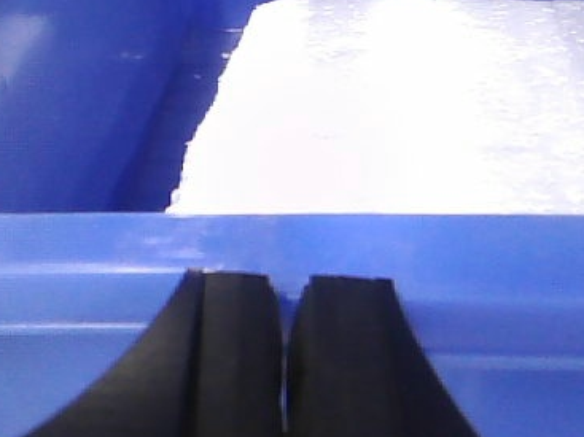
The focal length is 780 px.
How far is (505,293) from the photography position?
11.7cm

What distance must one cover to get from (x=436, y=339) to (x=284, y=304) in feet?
0.077

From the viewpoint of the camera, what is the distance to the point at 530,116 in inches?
13.30

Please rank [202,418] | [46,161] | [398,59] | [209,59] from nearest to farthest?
[202,418] < [46,161] < [398,59] < [209,59]

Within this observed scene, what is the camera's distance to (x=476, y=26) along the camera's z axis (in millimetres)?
431

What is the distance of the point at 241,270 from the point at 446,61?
0.297 meters

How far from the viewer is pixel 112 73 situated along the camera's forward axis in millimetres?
393

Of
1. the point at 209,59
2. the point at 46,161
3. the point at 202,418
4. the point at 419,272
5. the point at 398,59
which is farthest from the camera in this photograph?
the point at 209,59

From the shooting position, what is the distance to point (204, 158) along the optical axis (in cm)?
31.9

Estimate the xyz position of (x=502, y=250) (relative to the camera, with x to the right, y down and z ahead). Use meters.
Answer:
(0.032, 0.005, 0.124)

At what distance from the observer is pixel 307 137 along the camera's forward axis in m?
0.328

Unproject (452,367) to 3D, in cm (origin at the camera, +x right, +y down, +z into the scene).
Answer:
(2.6, 2.4, 13.1)

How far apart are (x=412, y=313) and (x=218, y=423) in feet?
0.147

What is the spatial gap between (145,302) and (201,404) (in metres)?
0.039

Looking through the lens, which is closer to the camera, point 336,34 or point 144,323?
point 144,323

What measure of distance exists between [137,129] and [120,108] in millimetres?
28

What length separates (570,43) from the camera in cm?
40.7

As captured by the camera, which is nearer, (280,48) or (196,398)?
(196,398)

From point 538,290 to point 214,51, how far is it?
1.493ft

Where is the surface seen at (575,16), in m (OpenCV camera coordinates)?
(0.158, -0.113, 0.439)

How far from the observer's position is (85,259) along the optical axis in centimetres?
12.4

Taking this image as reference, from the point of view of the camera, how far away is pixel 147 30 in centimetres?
45.2

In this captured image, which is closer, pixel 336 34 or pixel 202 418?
pixel 202 418
